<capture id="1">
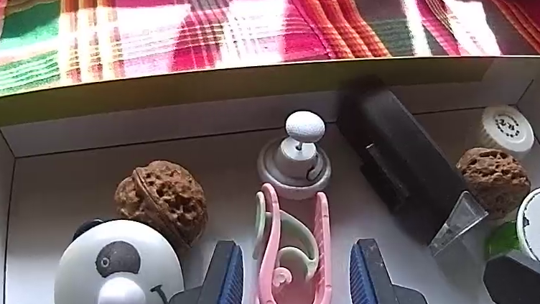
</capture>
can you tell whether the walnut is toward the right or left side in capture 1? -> left
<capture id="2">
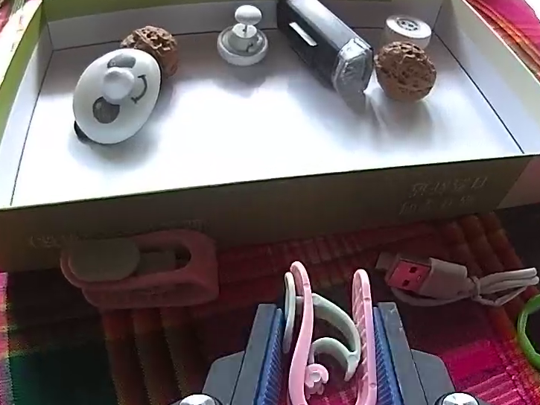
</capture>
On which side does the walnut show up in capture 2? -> right
